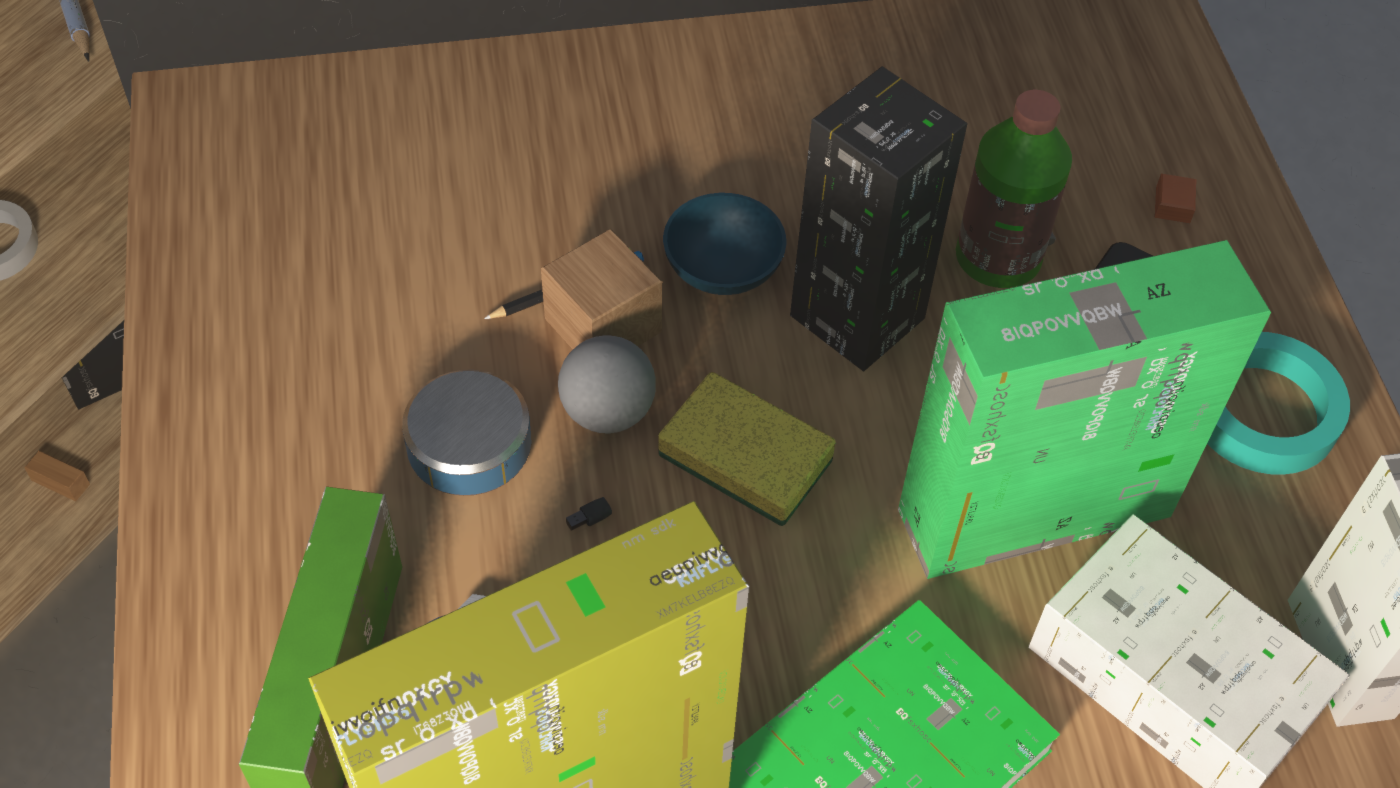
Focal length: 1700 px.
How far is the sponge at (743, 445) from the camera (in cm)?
117.0
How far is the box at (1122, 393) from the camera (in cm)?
101.5
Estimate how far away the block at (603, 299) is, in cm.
118.8
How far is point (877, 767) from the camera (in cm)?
101.5
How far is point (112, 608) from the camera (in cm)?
202.5
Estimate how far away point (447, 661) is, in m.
0.737
